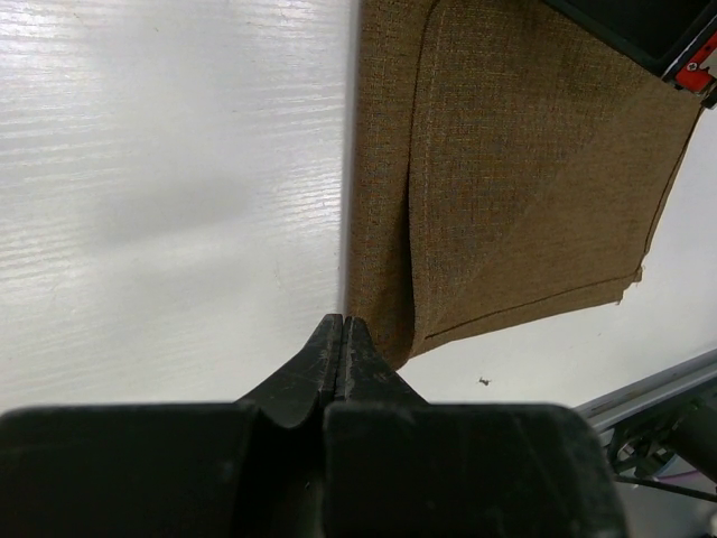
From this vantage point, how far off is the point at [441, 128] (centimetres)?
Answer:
20.6 centimetres
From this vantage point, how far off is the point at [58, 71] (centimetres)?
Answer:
14.4 centimetres
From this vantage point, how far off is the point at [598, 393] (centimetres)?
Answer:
39.7 centimetres
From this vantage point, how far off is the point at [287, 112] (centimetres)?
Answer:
18.0 centimetres
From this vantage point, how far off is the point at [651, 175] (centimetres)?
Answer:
29.0 centimetres
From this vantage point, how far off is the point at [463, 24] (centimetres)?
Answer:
18.9 centimetres
